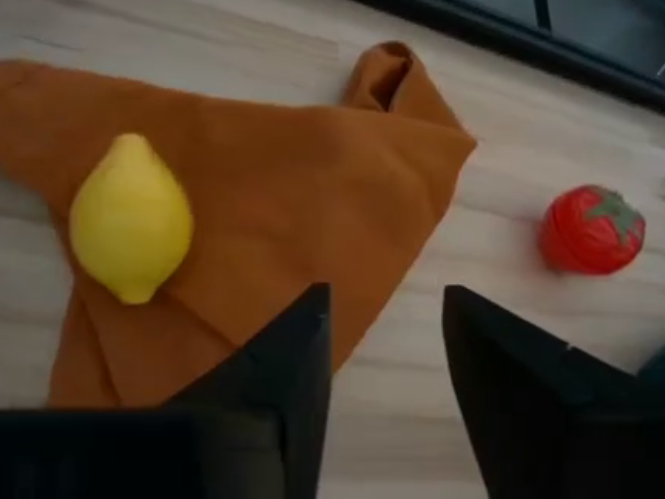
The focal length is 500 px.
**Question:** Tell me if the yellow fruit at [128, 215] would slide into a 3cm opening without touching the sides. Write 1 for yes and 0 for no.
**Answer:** 0

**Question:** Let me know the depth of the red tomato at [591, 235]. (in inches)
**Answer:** That's 10.9in.

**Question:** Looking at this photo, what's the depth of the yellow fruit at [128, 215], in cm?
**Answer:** Roughly 18.1cm from the viewpoint.

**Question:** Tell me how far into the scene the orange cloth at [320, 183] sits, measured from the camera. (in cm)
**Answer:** It's 21.2cm away.

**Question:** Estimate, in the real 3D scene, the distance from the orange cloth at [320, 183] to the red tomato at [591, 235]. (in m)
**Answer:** 0.164m

